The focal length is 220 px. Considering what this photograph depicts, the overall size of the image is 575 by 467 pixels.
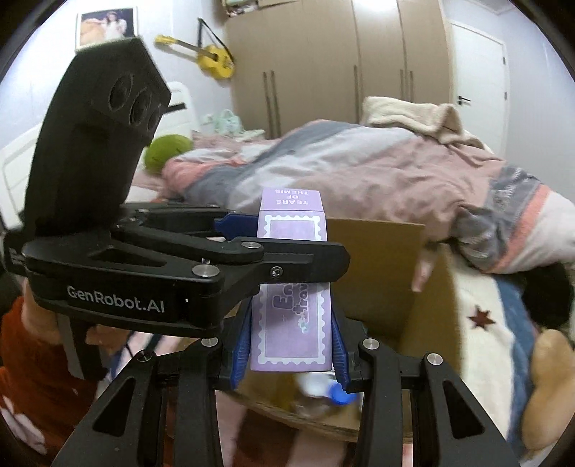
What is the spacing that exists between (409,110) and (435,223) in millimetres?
551

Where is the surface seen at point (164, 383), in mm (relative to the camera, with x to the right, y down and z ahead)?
(-43, 49, 59)

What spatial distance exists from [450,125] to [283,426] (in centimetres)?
94.3

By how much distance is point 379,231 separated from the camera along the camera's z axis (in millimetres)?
199

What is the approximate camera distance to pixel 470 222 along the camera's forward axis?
29.2 cm

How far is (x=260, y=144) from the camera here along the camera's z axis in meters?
0.931

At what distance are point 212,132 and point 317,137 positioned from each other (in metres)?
1.563

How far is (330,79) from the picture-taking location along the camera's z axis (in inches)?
59.86

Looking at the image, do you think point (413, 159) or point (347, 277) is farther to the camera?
point (413, 159)

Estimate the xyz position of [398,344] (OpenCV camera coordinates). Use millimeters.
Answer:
(144, 128, 240)

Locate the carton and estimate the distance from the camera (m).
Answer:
(291, 323), 0.096 m

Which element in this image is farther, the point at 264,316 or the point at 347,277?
the point at 347,277

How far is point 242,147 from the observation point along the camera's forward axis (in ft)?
2.927

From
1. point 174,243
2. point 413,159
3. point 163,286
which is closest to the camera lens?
point 163,286

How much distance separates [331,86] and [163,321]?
212.3 cm

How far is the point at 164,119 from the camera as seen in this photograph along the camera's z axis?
112.6cm

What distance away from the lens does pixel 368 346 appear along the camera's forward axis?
7.2 centimetres

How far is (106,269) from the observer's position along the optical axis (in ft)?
0.133
